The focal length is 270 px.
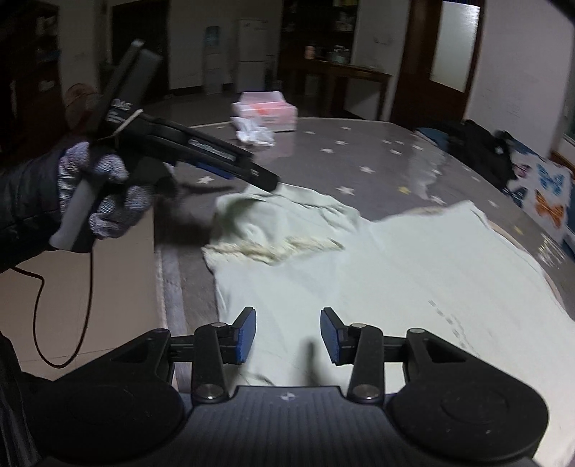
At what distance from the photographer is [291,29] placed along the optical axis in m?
3.522

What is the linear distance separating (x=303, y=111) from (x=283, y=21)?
231.8cm

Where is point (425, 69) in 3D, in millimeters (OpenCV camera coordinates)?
(1430, -1853, 2027)

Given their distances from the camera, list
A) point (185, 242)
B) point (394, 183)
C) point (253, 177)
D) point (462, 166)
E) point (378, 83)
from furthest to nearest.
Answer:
point (378, 83), point (462, 166), point (394, 183), point (185, 242), point (253, 177)

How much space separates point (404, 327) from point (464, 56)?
2.773 meters

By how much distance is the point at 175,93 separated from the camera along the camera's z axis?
3.824m

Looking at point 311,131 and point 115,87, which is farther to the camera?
point 311,131

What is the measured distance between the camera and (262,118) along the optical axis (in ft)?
1.628

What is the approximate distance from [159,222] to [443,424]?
313 millimetres

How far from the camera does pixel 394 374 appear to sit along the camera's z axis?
163 millimetres

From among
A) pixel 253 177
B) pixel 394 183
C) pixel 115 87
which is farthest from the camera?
pixel 394 183

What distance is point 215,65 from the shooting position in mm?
3741

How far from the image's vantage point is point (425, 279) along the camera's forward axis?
249mm

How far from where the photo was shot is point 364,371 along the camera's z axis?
65mm

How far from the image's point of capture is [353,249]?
0.826ft

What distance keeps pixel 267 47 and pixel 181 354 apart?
16.993ft

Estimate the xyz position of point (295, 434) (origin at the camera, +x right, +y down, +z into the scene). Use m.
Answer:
(0.001, 0.036, 0.043)

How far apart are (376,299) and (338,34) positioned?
154.95 inches

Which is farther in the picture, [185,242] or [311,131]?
[311,131]

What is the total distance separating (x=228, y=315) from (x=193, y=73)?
16.305ft

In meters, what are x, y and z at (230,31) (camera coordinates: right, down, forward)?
(-1.002, -3.786, 3.411)

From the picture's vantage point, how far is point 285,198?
297mm

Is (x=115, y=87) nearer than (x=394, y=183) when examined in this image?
Yes
